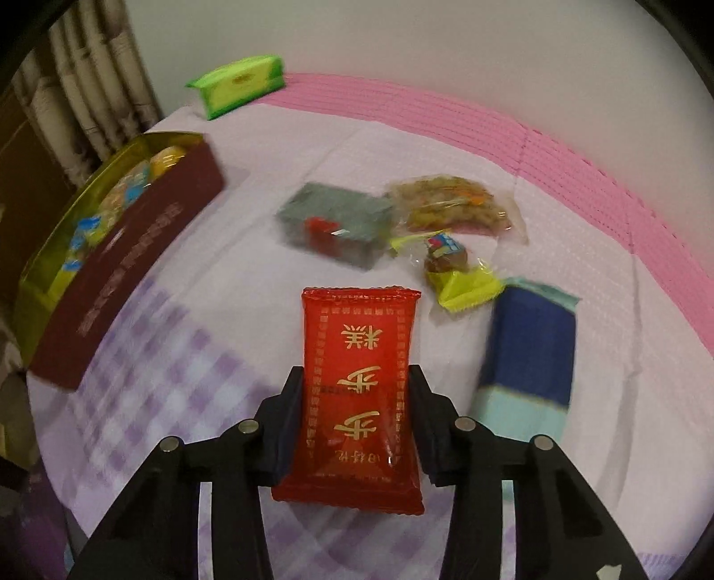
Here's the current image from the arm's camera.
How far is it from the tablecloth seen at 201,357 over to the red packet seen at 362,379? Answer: about 8.8 cm
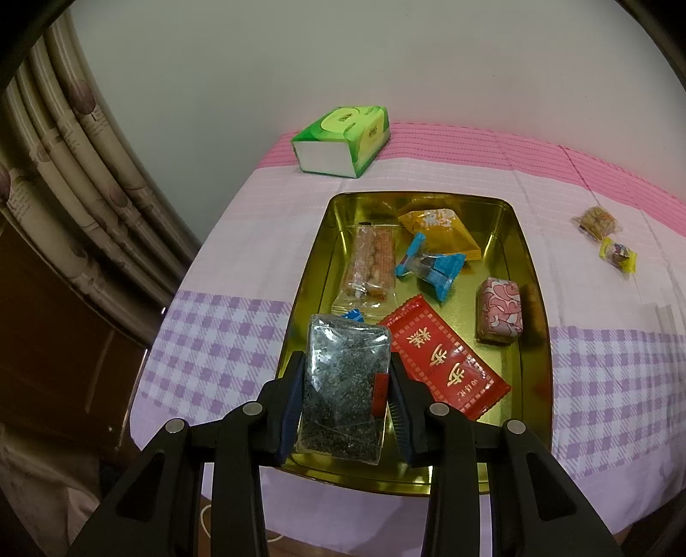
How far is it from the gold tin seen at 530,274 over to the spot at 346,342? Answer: about 15.9 cm
